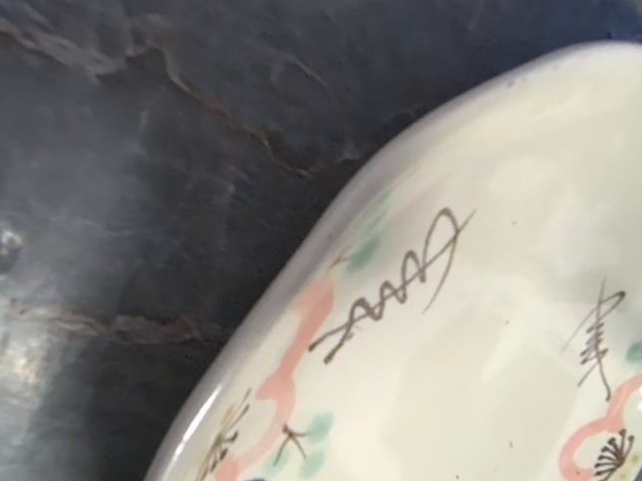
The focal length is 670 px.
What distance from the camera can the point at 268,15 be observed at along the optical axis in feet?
0.348

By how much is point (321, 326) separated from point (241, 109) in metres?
0.042

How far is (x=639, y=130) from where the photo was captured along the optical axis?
15.6 cm

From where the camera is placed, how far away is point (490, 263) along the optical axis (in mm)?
160

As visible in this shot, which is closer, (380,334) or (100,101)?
(100,101)

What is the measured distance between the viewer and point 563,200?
16.2 centimetres

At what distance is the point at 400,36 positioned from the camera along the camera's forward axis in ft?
0.413

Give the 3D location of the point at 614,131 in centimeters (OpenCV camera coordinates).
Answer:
(6.2, -2.2, 15.3)

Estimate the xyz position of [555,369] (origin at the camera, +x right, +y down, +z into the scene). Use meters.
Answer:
(0.067, 0.035, 0.203)

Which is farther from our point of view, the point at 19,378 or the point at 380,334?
the point at 380,334

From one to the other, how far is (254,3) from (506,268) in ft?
0.298

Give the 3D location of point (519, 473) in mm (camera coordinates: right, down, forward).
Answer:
(61, 68, 215)

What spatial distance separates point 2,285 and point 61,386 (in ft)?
0.070

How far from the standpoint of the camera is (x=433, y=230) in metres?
0.138

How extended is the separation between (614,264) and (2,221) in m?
0.160

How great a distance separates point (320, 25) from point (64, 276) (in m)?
0.057

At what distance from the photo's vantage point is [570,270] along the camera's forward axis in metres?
0.182

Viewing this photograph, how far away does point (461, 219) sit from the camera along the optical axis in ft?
0.471

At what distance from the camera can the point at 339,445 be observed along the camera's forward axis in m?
0.151

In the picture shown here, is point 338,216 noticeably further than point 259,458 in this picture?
No

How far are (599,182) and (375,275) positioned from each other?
6.6 centimetres
